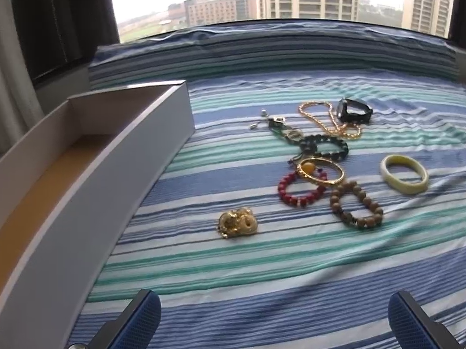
Of the gold charm and the striped cloth, the more distant from the viewpoint is the gold charm.
The distance from the striped cloth at column 275, row 298 to the gold charm at column 236, row 224 is 99 mm.
Along the camera's viewing axis, the long white box is 213 mm out.
The span of the gold charm along its longest direction is 46 mm.
